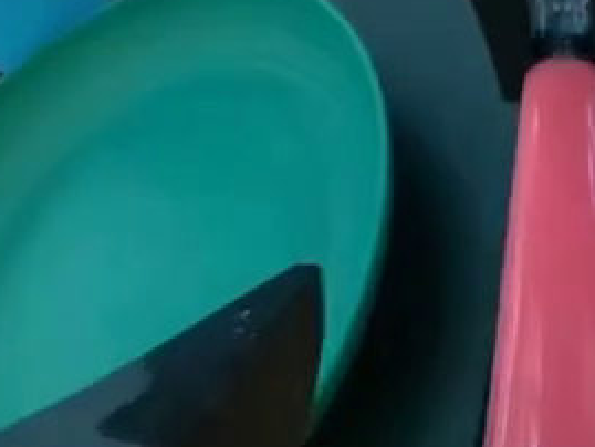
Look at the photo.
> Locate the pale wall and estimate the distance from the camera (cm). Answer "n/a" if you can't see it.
n/a
